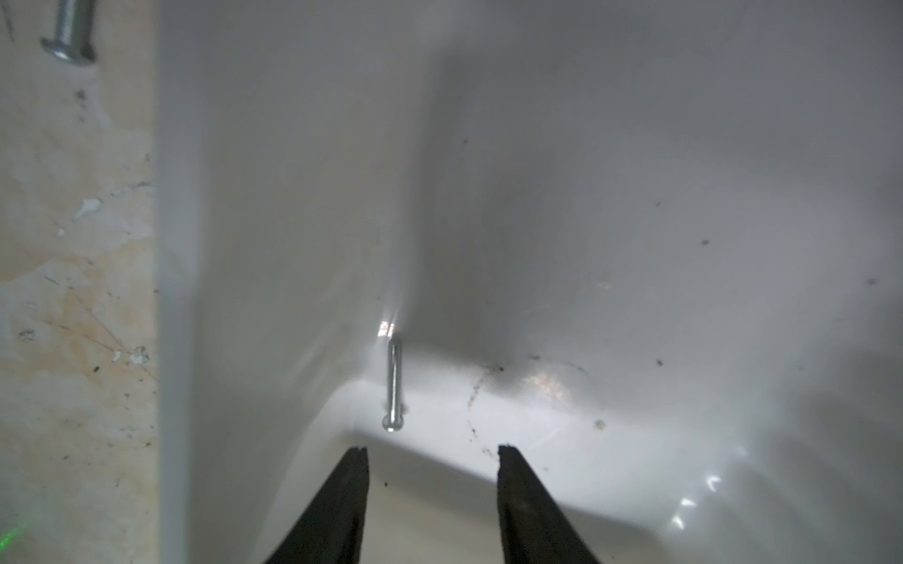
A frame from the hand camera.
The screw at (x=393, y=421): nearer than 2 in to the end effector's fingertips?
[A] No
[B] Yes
[B] Yes
